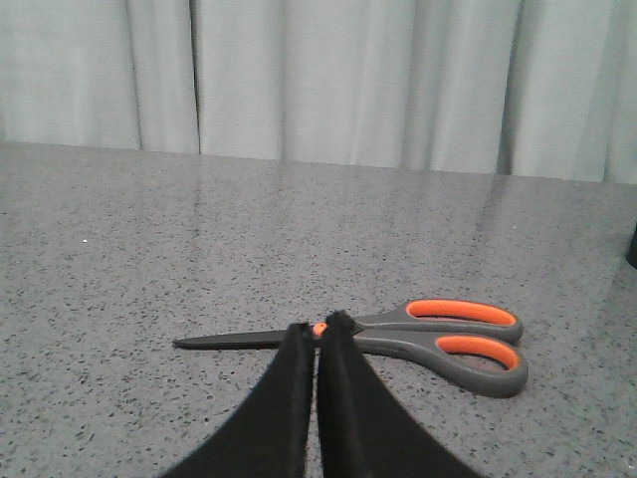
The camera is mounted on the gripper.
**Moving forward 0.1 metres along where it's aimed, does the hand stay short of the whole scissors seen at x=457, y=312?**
yes

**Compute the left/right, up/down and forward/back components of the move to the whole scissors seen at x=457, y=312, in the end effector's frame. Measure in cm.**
right: 9.0 centimetres, down: 9.3 centimetres, forward: 17.3 centimetres

